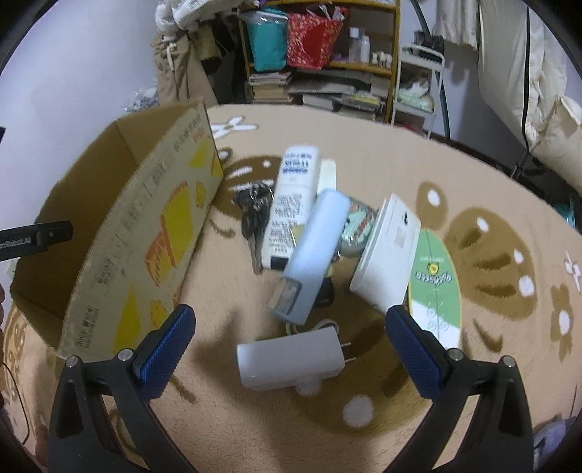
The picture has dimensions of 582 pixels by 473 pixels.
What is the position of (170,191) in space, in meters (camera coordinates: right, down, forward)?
(-0.095, -0.040, 0.158)

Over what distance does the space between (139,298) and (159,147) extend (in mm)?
109

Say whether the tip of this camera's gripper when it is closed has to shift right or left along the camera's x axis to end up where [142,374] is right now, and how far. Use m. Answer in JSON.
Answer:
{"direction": "left", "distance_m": 0.051}

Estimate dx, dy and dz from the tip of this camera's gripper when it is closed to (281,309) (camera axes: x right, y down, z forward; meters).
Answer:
(-0.007, 0.009, 0.016)

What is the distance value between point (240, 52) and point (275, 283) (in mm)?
1192

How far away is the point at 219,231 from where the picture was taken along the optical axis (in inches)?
9.08

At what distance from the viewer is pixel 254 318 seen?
17.7 cm

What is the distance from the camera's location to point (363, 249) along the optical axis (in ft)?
0.63

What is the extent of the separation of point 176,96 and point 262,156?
959 millimetres

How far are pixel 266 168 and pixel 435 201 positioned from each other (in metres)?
0.22

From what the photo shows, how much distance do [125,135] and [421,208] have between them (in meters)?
0.39

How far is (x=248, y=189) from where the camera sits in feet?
0.82

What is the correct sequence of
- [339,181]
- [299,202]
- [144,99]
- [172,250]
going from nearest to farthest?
[172,250] < [299,202] < [339,181] < [144,99]

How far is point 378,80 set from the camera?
753 millimetres

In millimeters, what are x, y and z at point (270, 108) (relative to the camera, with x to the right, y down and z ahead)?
(-41, -277, 408)

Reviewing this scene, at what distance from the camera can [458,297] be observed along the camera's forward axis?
0.524 ft

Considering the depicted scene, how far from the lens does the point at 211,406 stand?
134mm

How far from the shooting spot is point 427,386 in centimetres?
5.6

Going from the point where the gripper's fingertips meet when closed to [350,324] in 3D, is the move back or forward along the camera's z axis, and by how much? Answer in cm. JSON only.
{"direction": "forward", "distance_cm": 4.1}

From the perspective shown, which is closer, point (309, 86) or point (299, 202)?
point (299, 202)

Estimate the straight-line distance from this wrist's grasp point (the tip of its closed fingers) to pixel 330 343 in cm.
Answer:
3.3

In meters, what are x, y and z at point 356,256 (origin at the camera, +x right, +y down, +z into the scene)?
(0.061, 0.014, 0.200)

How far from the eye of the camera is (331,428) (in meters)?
0.12

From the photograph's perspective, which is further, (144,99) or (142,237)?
(144,99)

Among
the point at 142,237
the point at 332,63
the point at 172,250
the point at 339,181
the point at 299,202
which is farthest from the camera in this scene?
the point at 332,63

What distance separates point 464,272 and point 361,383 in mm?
154

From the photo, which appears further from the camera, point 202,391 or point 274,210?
point 274,210
